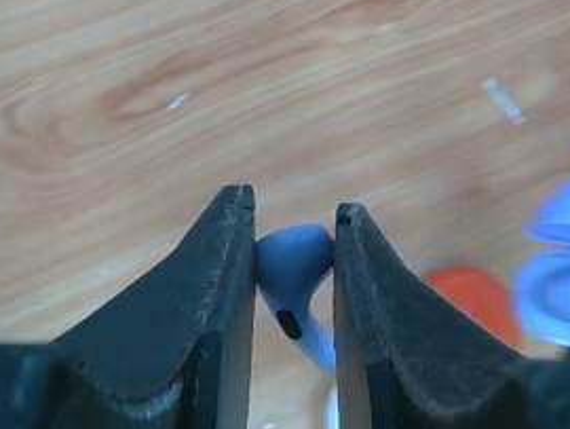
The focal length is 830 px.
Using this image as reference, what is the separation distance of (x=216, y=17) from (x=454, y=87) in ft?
0.39

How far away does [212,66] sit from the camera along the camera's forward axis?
0.37m

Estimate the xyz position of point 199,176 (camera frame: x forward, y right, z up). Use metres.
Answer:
(0.361, -0.037, 0.017)

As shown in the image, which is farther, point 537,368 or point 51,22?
point 51,22

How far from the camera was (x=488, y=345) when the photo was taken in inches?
3.34

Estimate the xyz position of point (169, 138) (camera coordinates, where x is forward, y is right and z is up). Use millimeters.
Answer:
(362, -50, 34)

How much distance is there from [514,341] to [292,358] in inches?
3.65

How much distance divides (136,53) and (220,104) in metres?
0.04

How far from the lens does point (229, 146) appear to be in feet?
1.20

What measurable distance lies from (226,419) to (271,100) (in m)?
0.29

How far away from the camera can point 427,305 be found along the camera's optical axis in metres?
0.10

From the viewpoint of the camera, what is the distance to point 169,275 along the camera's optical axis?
0.10 meters

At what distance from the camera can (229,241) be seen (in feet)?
0.39

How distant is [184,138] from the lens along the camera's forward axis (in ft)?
1.19

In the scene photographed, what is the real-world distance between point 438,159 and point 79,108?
0.538ft

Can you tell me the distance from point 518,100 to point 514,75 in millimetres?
13

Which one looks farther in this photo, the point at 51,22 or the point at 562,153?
the point at 562,153

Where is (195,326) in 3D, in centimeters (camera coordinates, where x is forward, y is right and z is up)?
(8.9, -0.9, -1.2)

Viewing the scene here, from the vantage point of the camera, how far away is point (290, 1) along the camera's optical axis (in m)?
0.39

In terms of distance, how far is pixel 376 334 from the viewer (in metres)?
0.09

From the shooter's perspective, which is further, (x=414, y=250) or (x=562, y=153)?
(x=562, y=153)

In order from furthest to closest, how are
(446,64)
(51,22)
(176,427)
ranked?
1. (446,64)
2. (51,22)
3. (176,427)

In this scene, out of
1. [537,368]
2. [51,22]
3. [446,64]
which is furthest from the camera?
[446,64]
